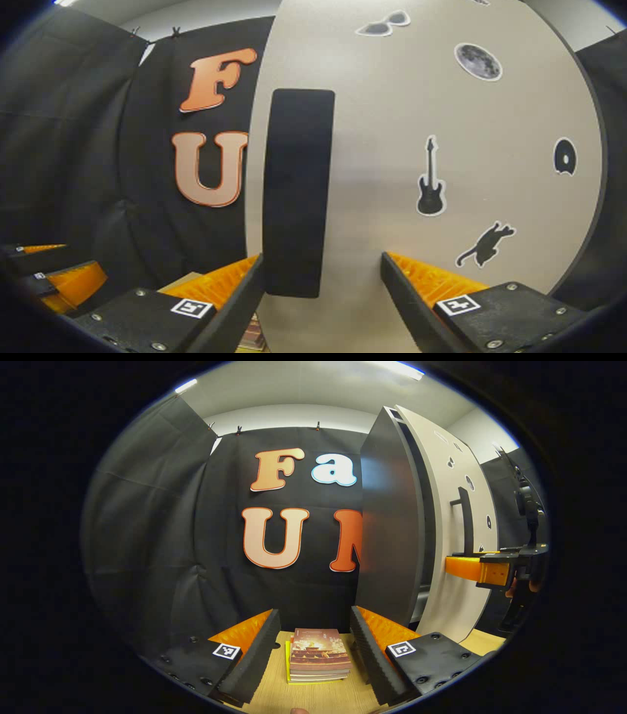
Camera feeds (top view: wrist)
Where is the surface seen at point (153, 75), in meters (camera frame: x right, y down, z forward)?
(-0.545, -0.373, 0.608)

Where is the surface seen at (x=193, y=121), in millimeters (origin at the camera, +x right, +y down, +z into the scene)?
(-371, -187, 652)

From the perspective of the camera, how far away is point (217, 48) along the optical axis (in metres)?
0.65

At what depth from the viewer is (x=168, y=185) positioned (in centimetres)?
65.9

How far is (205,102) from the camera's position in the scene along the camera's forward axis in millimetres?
645

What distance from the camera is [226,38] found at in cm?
65.2

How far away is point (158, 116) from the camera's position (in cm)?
62.8

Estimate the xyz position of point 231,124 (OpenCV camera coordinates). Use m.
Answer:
(-0.245, -0.173, 0.670)

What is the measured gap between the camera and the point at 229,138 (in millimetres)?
656

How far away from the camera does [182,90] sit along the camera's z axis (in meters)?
0.65

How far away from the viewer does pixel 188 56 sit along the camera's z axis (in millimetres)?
638

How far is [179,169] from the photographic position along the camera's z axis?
0.65 m
